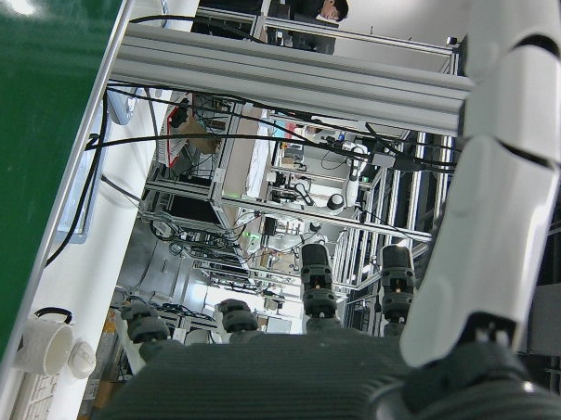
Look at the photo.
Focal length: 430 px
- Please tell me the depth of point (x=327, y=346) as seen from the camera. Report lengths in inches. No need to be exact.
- Around 4in
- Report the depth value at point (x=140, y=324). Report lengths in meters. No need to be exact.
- Around 0.18m
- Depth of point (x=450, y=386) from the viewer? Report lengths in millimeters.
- Around 79mm
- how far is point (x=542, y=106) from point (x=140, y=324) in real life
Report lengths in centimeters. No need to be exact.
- Around 16cm
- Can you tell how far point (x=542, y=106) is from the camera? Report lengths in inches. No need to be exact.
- Around 3in
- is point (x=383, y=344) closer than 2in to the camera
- No
